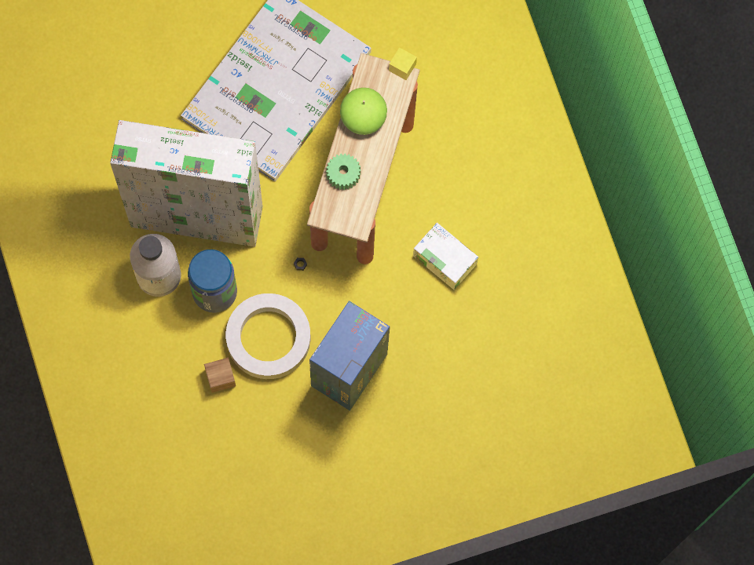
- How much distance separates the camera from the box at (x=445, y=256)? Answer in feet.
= 9.9
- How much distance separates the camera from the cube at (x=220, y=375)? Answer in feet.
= 9.8
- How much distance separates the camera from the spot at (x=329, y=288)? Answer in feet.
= 10.0
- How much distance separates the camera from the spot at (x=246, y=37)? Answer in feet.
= 10.2
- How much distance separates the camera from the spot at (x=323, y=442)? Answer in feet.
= 9.8
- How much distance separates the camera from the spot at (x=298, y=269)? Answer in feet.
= 10.0
